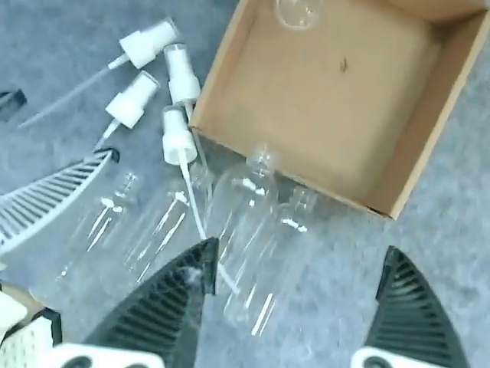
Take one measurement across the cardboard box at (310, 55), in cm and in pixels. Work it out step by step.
Real size ~ 15.3 cm
Endpoints: (231, 20), (448, 117)
Apparent size = sqrt((448 - 231)**2 + (117 - 20)**2) = 238 px
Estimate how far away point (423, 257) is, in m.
0.27
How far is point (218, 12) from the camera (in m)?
0.26
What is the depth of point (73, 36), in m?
0.27
